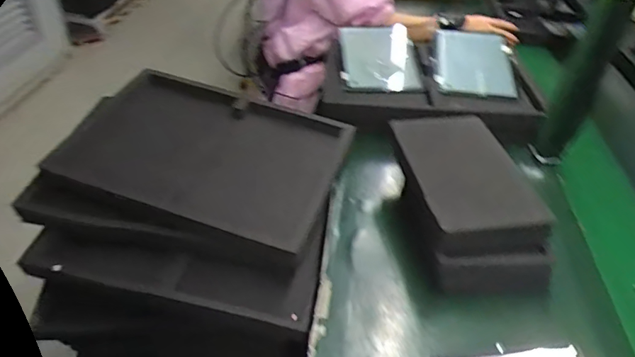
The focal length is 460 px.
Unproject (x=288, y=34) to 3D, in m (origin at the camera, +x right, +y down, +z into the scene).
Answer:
(-0.087, -0.429, 1.354)

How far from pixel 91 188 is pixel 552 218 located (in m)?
0.665

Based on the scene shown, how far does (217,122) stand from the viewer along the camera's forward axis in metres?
0.820

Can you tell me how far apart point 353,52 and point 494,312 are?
2.794 ft

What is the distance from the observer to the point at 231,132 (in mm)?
840

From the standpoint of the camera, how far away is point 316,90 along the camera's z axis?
1341 mm

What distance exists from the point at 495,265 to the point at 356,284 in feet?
0.607

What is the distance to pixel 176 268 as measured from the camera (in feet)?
2.219

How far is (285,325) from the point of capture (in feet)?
2.085

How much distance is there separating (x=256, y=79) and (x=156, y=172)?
836mm

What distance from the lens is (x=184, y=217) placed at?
2.185ft

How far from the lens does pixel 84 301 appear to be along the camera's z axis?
70.2cm

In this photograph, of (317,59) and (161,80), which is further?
(317,59)

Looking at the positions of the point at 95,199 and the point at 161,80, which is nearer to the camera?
the point at 95,199

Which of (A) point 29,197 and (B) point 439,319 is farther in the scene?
(A) point 29,197

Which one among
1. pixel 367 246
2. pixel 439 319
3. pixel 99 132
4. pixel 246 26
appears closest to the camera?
pixel 439 319

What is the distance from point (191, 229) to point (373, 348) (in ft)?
1.013

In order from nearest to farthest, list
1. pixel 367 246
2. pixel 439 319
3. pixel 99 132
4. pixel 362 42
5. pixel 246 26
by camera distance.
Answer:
pixel 439 319 → pixel 367 246 → pixel 99 132 → pixel 362 42 → pixel 246 26

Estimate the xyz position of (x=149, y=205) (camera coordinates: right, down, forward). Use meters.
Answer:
(-0.254, 0.040, 0.688)

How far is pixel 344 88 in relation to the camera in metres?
0.934

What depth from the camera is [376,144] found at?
2.905ft

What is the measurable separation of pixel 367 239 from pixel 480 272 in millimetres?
186

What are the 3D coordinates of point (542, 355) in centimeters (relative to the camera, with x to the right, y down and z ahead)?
(25.6, 20.1, 51.7)
